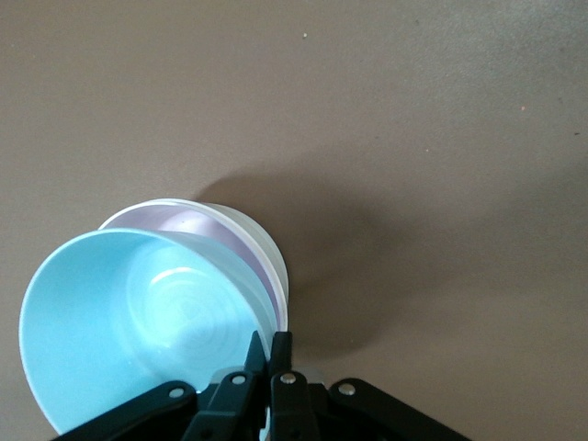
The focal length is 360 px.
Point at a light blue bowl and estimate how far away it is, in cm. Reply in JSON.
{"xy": [130, 311], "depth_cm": 17.7}
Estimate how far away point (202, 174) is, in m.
0.216
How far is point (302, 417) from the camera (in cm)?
9.1
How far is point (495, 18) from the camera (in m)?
0.166
